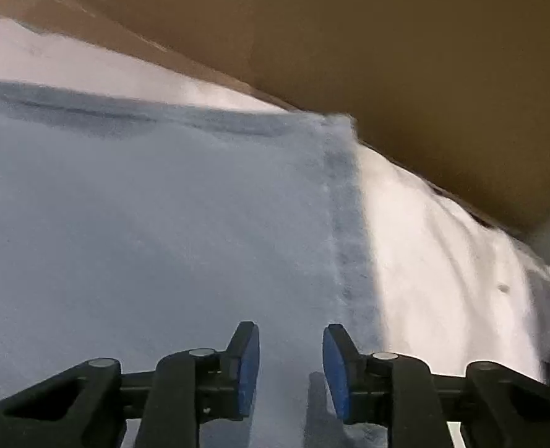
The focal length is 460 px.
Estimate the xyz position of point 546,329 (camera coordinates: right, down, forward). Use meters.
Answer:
(0.157, 0.062, 0.227)

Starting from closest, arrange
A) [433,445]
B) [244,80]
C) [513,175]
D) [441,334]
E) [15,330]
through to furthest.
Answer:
[433,445], [15,330], [441,334], [513,175], [244,80]

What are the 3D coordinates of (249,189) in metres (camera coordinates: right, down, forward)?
(-0.013, -0.018, 0.235)

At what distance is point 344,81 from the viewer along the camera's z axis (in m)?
0.278

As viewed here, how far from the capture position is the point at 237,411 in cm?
8.8

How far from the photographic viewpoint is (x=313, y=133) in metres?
0.254

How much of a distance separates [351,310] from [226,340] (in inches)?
2.33

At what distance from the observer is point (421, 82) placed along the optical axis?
9.75 inches

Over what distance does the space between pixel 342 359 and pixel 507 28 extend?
0.189m

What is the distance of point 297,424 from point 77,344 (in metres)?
0.098

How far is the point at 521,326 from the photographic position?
0.227 metres

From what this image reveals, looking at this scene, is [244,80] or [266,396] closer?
[266,396]

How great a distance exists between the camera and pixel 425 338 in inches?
8.31

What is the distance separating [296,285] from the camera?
211 mm

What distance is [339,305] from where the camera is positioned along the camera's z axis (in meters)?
0.208

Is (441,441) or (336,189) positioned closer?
(441,441)

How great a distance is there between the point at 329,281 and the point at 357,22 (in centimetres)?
14.6

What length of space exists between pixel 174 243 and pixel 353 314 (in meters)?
0.090

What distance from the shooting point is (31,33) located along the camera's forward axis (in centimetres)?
27.9

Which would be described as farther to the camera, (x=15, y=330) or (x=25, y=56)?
(x=25, y=56)

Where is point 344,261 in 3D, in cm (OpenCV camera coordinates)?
(3.4, 1.8, 22.0)

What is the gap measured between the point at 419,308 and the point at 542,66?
142 mm

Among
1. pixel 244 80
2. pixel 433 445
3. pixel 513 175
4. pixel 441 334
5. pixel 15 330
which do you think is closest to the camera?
pixel 433 445
